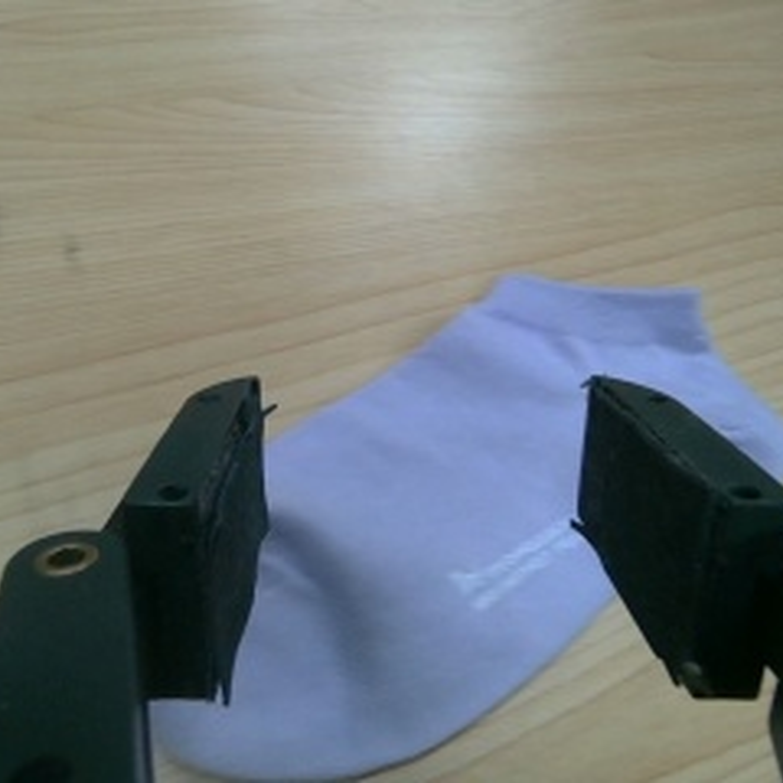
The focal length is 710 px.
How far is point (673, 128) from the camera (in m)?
0.29
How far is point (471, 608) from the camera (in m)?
0.16
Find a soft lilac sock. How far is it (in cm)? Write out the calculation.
Location: (432, 582)
Endpoints: (344, 400), (536, 671)
Apparent span = sqrt((536 - 344)^2 + (671 - 400)^2) = 332 px
Physical span ≈ 8.0 cm
Distance = focal length * physical span / apparent span = 710 * 8.0 / 332 = 17.1 cm
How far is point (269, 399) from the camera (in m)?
0.19
